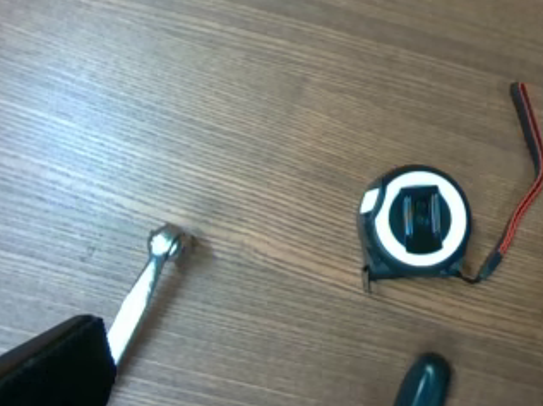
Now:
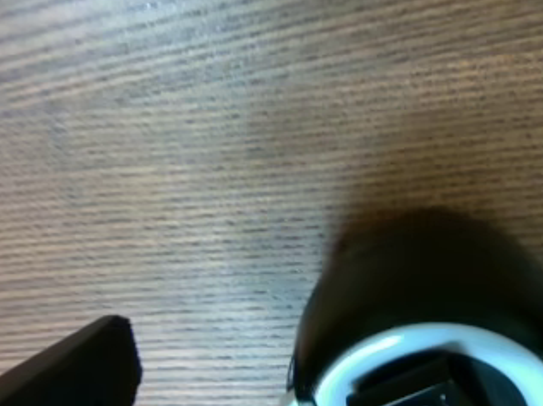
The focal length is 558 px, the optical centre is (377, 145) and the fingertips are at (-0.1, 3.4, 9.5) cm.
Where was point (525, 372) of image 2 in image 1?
[456, 199]
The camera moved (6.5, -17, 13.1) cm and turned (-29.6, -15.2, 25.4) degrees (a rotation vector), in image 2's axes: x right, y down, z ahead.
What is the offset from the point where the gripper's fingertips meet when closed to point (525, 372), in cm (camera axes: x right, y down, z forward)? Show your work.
Same point in image 1: (456, 199)
Lens distortion: small
With the camera's turn undone = (456, 199) rotated by (29.6, 15.2, -25.4) degrees = (580, -192)
Disparity in y = -192 - 372 = -564 px
Pixels from centre = -192 - 145 = -337 px
Depth = (focal length * move down - pixels from centre * move ahead) / disparity = (558 * (-17) - (-337) * 13.1) / (-564) = (-9486 - (-4414.7)) / (-564) = -5071.3 / (-564) = 9.0 cm
Right of the camera = (x - centre x) * depth / focal length = (525 - 377) * 9.0 / 558 = 2.4 cm
Down from the camera = (y - centre y) * depth / focal length = (372 - 145) * 9.0 / 558 = 3.7 cm
From the fingertips = (right, down, depth) - fingertips = (2.4, 3.7, 9.0) - (-0.1, 3.4, 9.5) = (2.5, 0.3, -0.5) cm
Would closing now pinch that exact spot? maybe
